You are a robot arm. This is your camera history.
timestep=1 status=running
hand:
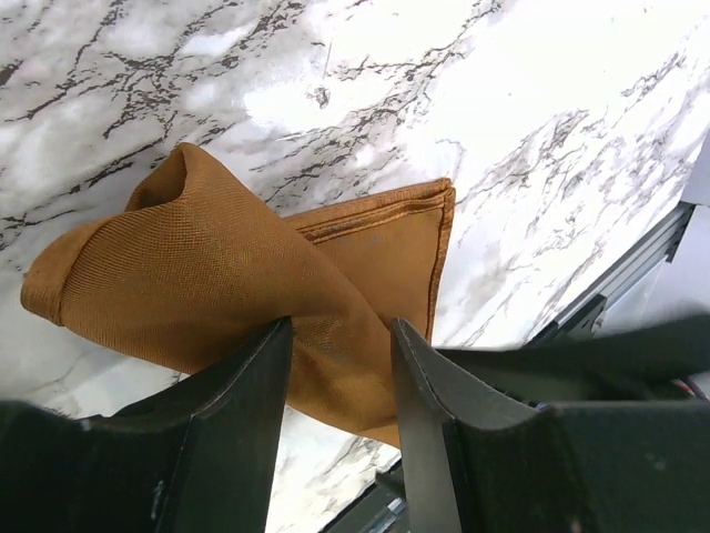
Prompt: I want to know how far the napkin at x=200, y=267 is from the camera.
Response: Maybe 117 mm.

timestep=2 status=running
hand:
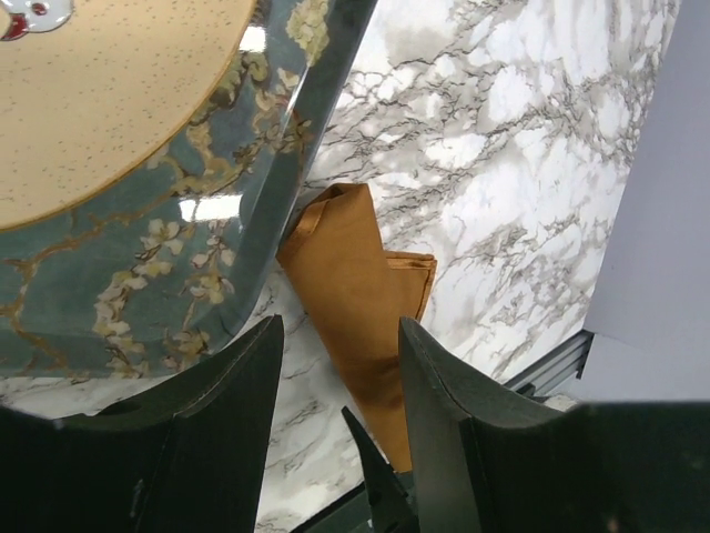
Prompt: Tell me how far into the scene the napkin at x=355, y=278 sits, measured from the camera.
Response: 245 mm or so.

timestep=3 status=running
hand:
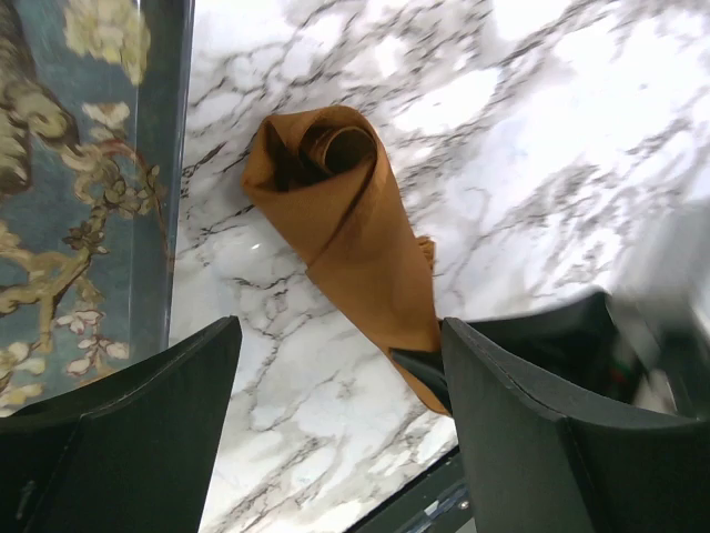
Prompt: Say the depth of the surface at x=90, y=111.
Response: The camera is 138 mm from the surface at x=90, y=111.

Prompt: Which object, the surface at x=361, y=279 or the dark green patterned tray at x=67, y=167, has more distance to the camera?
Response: The surface at x=361, y=279 is farther.

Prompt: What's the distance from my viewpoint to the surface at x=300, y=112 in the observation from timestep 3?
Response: The camera is 173 mm from the surface at x=300, y=112 in the observation from timestep 3.

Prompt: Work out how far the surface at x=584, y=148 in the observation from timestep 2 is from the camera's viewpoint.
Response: Looks like 489 mm.

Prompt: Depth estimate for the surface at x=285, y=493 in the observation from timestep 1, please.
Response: Its depth is about 245 mm.

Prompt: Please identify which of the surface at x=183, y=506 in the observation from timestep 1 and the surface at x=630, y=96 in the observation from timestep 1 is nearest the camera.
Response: The surface at x=183, y=506 in the observation from timestep 1, I think.

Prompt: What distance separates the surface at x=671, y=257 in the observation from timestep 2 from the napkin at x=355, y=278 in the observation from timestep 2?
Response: About 612 mm apart.

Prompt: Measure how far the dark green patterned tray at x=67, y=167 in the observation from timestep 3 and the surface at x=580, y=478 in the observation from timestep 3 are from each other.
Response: approx 162 mm

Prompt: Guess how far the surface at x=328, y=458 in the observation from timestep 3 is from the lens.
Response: About 288 mm from the camera.

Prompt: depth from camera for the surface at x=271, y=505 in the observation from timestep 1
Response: The camera is 241 mm from the surface at x=271, y=505 in the observation from timestep 1.

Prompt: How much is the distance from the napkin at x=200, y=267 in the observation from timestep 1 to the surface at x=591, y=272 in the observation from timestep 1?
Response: 417 mm

